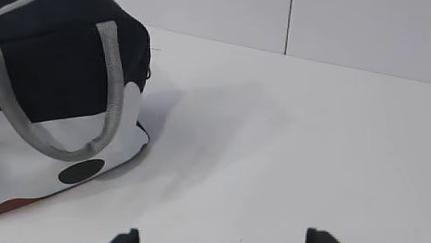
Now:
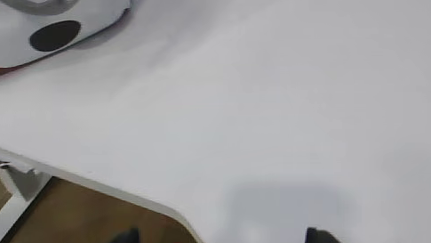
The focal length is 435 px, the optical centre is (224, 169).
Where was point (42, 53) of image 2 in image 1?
[68, 185]
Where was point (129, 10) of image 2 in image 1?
[147, 145]
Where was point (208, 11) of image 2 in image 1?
[216, 145]
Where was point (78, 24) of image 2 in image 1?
[102, 161]
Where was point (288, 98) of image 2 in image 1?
[287, 230]
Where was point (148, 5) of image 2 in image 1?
[164, 140]
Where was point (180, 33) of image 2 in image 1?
[191, 166]
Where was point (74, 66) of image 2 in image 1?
[95, 196]
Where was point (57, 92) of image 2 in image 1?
[78, 221]
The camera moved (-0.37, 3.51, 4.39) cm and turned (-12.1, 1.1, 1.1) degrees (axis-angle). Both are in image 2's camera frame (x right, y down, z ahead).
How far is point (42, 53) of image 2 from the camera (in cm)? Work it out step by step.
In image 1: (68, 185)
Lens distortion: small
Corrected for the turn = (68, 185) rotated by (12.1, -1.1, -1.1) degrees = (56, 95)
Shift in y = 95 - 53 = 42 px
Pixels from centre = 95 - 169 = -74 px
Depth = (focal length * move down - pixels from centre * move ahead) / shift = (435 * 3.51 - (-74) * 4.39) / 42 = (1526.85 - (-324.86)) / 42 = 1851.71 / 42 = 44.1 cm
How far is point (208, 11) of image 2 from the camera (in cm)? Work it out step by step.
In image 1: (216, 145)
Lens distortion: small
Corrected for the turn = (216, 145) rotated by (12.1, -1.1, -1.1) degrees = (206, 51)
Shift in y = 51 - 11 = 40 px
Pixels from centre = 51 - 169 = -118 px
Depth = (focal length * move down - pixels from centre * move ahead) / shift = (435 * 3.51 - (-118) * 4.39) / 40 = (1526.85 - (-518.02)) / 40 = 2044.87 / 40 = 51.1 cm
